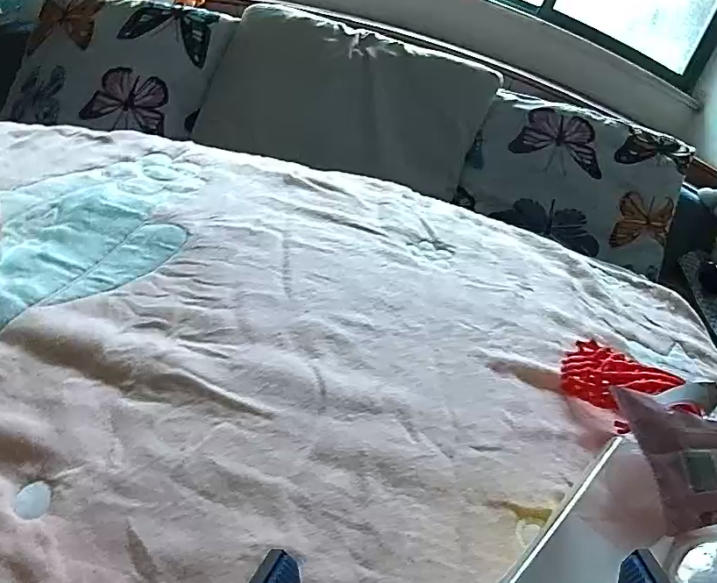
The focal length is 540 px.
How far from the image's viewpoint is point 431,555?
8.02 inches

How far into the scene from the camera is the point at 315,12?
5.221 feet

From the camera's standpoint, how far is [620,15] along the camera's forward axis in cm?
177.8

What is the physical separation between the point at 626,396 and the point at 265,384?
0.179m

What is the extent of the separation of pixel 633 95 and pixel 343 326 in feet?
6.401

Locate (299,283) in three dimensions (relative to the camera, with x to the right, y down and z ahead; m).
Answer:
(-0.040, -0.006, 0.361)

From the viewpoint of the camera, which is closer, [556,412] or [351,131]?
[556,412]

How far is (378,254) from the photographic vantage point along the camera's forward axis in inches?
16.89

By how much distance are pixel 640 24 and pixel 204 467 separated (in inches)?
89.56

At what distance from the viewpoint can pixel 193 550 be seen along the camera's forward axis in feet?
0.600

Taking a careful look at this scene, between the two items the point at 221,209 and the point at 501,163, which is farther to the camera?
the point at 501,163

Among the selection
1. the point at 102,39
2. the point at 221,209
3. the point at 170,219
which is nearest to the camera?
the point at 170,219

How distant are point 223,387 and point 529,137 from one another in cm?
103.9

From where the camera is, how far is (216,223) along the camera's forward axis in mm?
406

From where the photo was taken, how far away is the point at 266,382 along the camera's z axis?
0.273m

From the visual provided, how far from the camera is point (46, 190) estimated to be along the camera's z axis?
0.405 meters

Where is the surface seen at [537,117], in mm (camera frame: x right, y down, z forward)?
(375, -404, 1117)

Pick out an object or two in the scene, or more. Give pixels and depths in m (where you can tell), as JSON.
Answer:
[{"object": "pink snack wrapper", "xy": [703, 472], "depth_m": 0.207}, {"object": "pink bedspread", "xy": [282, 366], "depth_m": 0.286}, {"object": "red net", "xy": [602, 371]}]
